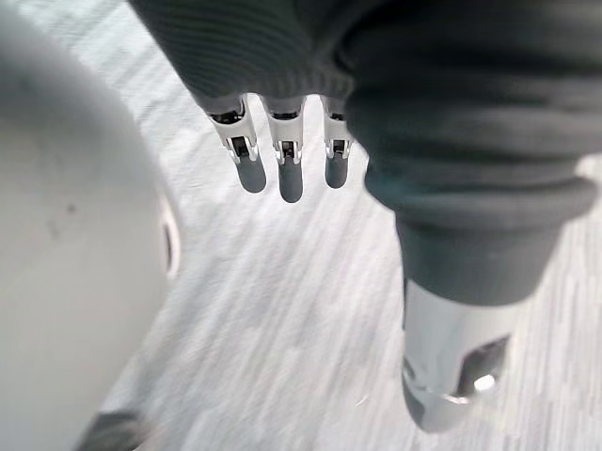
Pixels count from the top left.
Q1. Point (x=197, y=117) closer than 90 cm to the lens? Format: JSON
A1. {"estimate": true}

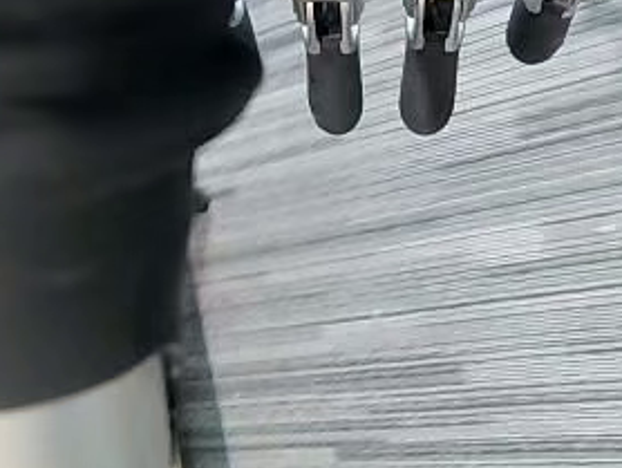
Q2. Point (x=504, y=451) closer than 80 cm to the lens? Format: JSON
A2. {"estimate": true}

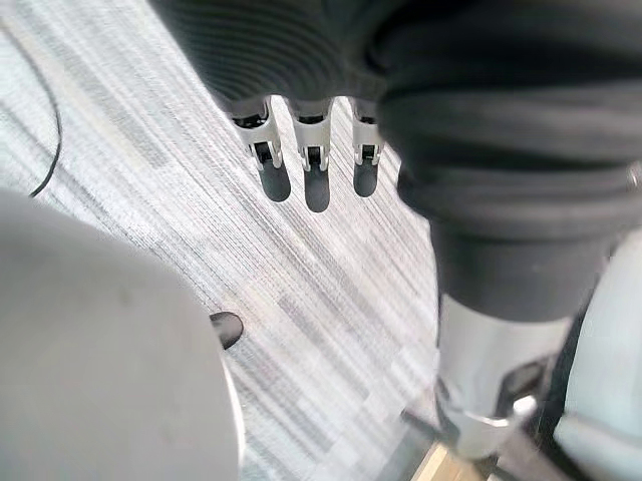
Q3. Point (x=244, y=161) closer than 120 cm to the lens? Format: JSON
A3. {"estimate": true}

